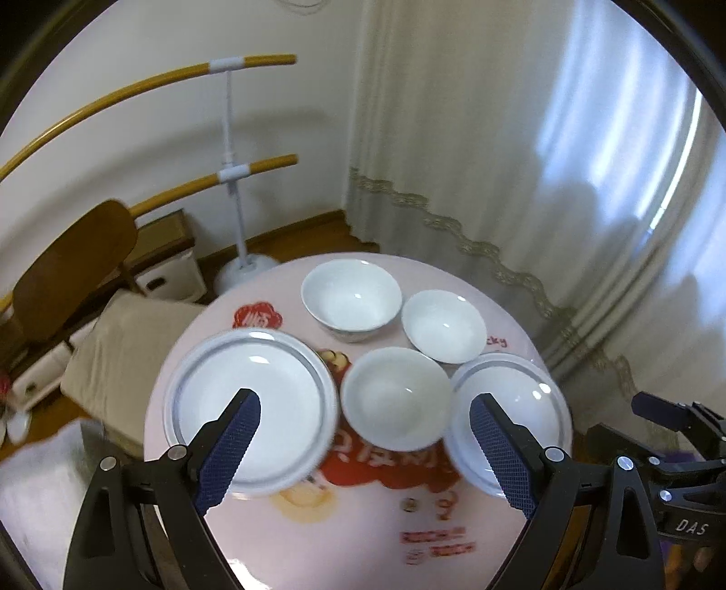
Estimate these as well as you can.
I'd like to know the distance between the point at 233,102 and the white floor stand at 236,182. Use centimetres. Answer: Somewhere around 47.4 cm.
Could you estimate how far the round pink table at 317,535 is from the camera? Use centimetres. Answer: 25.7 cm, roughly.
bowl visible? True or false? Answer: true
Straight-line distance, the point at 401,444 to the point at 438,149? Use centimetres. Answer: Roughly 120.3 cm in a straight line.
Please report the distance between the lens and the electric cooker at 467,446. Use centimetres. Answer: I don't see an electric cooker.
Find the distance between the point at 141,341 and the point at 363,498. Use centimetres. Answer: Looks like 69.5 cm.
